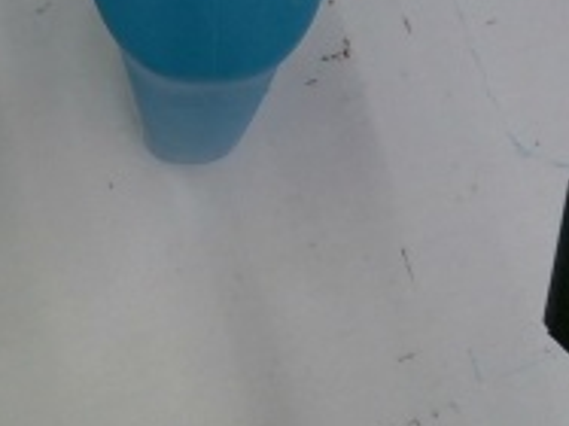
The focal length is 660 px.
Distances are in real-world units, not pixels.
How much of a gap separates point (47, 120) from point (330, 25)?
0.437 ft

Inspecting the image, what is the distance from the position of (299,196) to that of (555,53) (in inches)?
5.37

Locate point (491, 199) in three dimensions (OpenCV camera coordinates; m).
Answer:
(0.090, -0.007, 0.311)

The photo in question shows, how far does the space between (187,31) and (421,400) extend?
0.224m

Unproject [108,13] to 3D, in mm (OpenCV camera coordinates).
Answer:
(-35, -40, 126)

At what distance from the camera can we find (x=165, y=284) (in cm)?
28.4

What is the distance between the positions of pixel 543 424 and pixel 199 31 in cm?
25.8

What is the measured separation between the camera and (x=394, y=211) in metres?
0.302

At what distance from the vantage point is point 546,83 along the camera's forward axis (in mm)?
317

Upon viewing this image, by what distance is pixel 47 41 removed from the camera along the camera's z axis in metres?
0.277

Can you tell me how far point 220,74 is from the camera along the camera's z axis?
13.4cm

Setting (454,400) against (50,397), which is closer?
(50,397)

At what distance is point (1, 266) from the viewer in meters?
0.271

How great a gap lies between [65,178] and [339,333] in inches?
5.37

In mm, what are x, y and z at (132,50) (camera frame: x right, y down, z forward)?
(-31, -33, 130)

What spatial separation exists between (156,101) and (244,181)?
0.413 ft

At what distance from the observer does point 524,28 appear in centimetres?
31.6

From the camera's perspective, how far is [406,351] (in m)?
0.301

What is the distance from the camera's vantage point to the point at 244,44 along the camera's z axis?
130mm

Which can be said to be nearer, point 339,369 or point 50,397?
point 50,397

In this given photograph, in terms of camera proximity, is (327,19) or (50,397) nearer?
(50,397)
